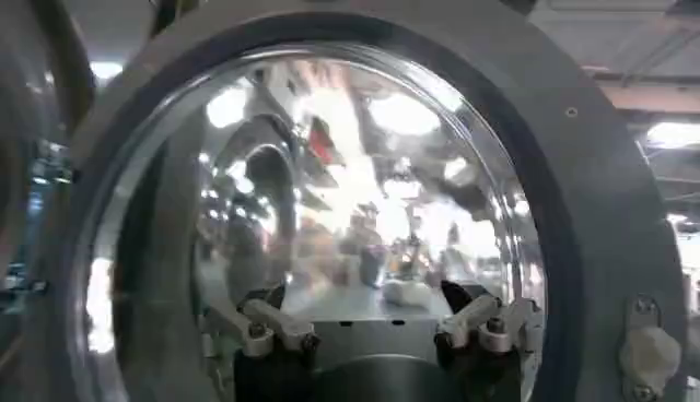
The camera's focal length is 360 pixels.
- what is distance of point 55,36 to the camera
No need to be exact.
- 36 cm.
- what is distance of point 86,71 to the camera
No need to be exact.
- 39 cm.
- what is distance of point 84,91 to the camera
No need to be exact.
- 39 cm.
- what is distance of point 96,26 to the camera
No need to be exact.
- 39 cm.
